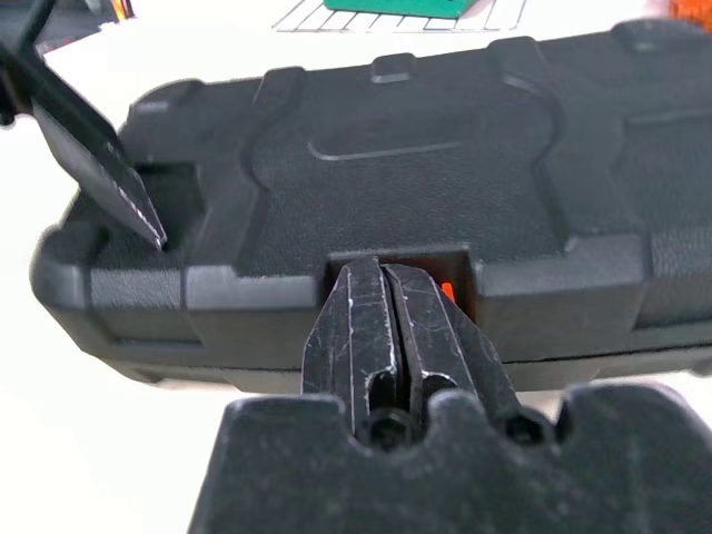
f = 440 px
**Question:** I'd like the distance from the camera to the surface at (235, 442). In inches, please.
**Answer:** 1.9 in

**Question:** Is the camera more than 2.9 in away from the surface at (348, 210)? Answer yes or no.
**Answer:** yes

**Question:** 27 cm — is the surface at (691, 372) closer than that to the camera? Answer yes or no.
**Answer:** yes

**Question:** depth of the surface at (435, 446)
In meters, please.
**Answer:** 0.047 m

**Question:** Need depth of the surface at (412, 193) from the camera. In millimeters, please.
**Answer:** 136 mm

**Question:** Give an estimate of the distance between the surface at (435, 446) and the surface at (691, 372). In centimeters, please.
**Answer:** 15.4 cm

